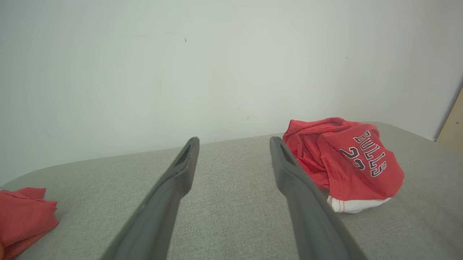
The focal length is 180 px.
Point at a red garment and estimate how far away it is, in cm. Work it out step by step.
Pixel: (343, 156)
Edges: (320, 120), (379, 204)
Size in pixels = √((379 - 320)² + (204 - 120)²) = 103 px
Real size ≈ 14.7 cm
Distance = focal length · real size / size in pixels = 180 · 14.7 / 103 = 25.7 cm
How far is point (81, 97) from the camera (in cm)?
46.6
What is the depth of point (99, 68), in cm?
45.3
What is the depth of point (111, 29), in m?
0.427
